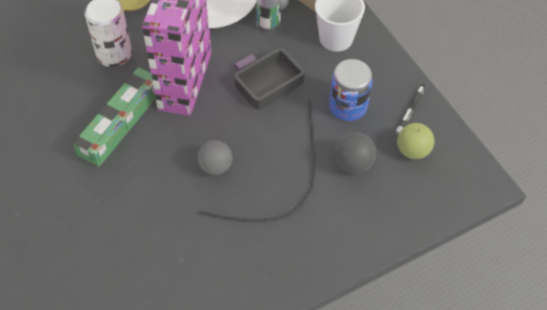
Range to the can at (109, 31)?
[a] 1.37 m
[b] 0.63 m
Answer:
a
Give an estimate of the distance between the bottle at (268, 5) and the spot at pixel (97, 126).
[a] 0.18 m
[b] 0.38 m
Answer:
b
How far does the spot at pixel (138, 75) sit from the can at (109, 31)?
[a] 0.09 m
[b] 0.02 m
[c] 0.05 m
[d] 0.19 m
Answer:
a
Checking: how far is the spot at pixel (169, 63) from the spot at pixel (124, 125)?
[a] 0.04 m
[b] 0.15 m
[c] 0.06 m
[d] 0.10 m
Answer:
b
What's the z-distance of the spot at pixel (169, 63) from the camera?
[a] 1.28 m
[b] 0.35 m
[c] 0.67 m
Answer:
a
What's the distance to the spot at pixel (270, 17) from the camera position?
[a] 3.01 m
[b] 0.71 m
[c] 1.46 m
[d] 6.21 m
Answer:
c
